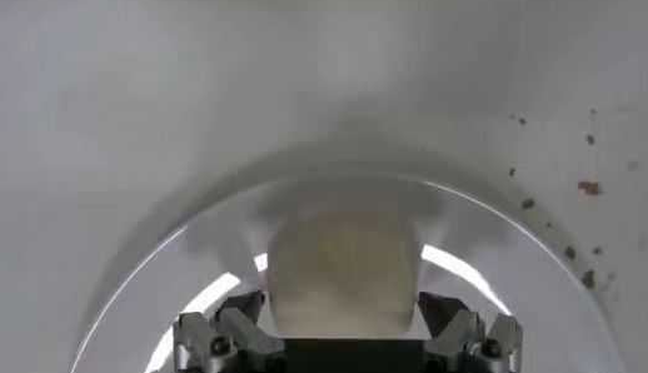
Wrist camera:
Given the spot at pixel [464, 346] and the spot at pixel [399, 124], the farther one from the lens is the spot at pixel [399, 124].
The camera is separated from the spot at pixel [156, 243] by 9.4 inches.
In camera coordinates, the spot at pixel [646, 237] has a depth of 10.0 inches.
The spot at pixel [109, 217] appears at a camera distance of 9.4 inches.
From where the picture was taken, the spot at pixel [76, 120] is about 9.4 inches away.
